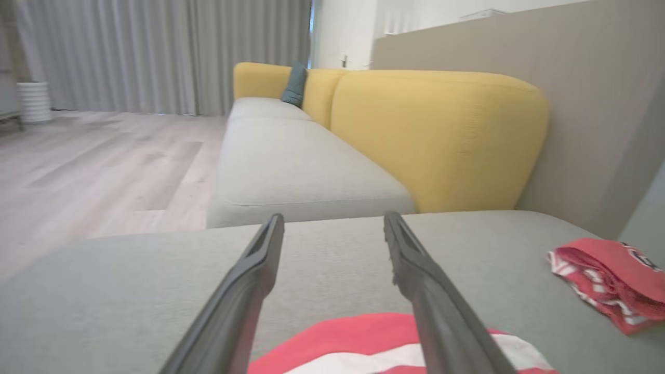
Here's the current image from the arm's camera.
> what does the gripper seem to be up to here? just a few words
picking up or folding cloth
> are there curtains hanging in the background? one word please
yes
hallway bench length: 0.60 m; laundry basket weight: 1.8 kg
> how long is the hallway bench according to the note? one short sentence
the hallway bench is 0.60 m long.
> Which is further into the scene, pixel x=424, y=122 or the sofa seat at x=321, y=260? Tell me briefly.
That's pixel x=424, y=122.
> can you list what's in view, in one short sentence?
there's a sofa with yellow backs and a dark pillow, some red and white cloth, grey curtains, a white plant pot and a wood-look floor.
